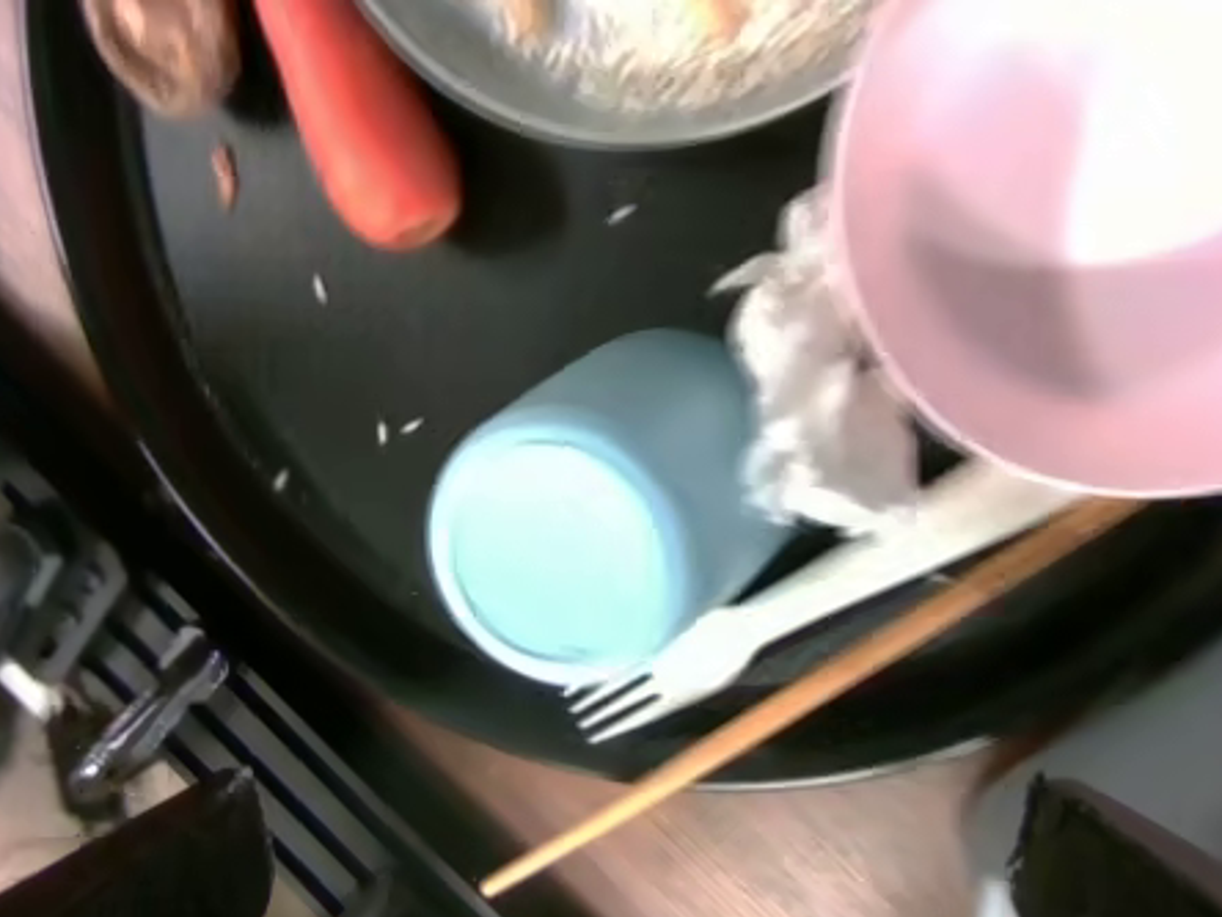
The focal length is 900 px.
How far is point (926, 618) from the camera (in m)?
0.222
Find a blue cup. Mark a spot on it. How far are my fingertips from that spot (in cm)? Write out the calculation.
Where the fingertips would meet: at (642, 820), depth ≈ 9.5 cm
Blue cup: at (571, 538), depth ≈ 16.7 cm
Forward = object depth - fingertip depth = 16.7 - 9.5 = 7.2 cm
Right of the fingertips ≈ -1.4 cm
Down from the fingertips ≈ -2.6 cm
Straight-line distance = sqrt(forward^2 + right^2 + down^2) = sqrt(7.2^2 + (-1.4)^2 + (-2.6)^2) = 7.8 cm
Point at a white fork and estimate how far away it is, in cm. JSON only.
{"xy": [857, 571], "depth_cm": 22.8}
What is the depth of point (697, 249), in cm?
23.3
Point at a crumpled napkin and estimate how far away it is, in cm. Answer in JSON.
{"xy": [832, 414], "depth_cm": 18.1}
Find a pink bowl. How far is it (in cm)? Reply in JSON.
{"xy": [1176, 235], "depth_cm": 19.8}
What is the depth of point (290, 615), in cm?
28.0
